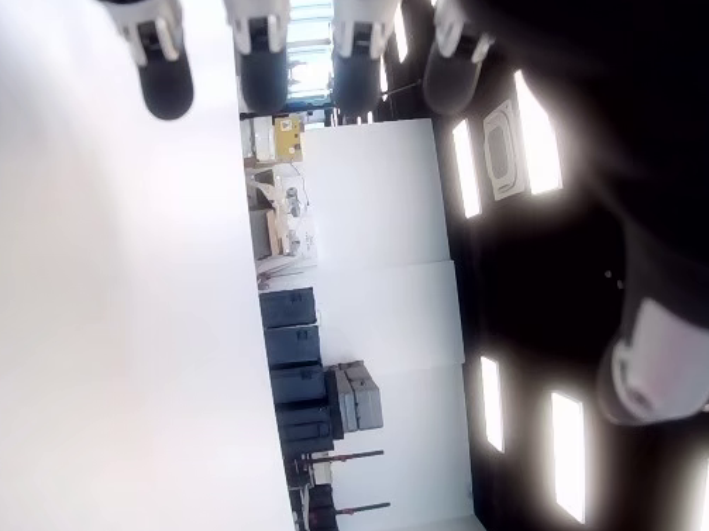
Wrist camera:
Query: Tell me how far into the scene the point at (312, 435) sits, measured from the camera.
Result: Its depth is about 288cm.
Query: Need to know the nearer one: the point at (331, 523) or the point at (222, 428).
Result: The point at (222, 428) is closer.
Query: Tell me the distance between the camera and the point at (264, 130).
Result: 327cm or so.
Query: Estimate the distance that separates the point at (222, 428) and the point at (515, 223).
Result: Estimated: 266cm.
